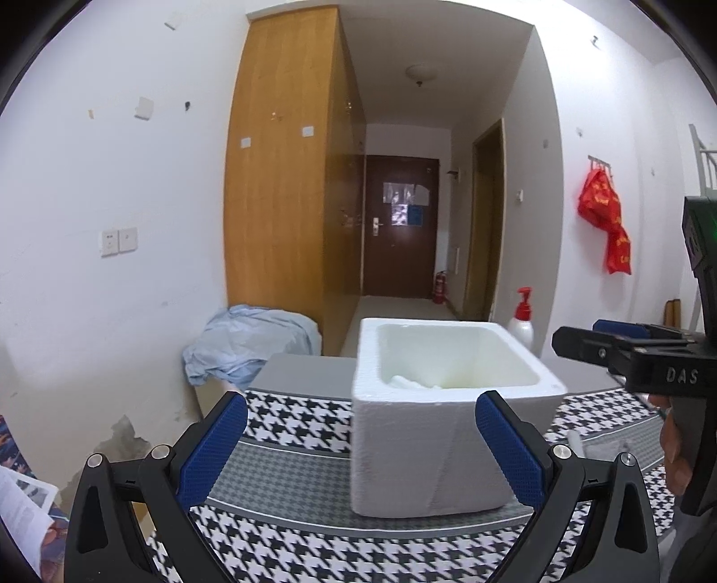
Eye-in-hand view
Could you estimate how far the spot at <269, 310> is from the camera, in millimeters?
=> Roughly 1456 mm.
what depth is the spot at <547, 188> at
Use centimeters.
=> Roughly 121.7 cm.
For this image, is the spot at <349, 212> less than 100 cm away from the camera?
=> No.
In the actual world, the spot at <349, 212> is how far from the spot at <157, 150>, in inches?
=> Roughly 67.9 in.
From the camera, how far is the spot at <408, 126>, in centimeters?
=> Roughly 326.6 cm.
